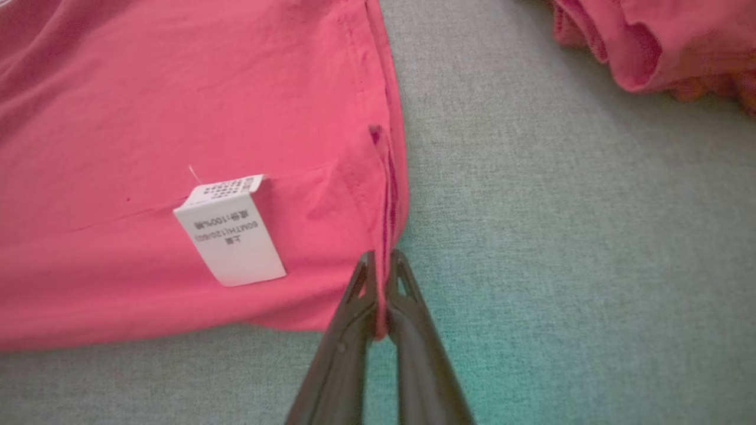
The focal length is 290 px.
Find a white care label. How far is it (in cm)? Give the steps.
Position in the image: (230, 234)
Edges: (216, 182), (239, 285)
Apparent size = sqrt((239 - 216)^2 + (285 - 182)^2) = 106 px
Actual size: about 4.0 cm
Distance = focal length * actual size / apparent size = 290 * 4.0 / 106 = 10.9 cm
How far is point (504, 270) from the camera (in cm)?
12.0
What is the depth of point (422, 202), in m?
0.13
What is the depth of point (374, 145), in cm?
12.0
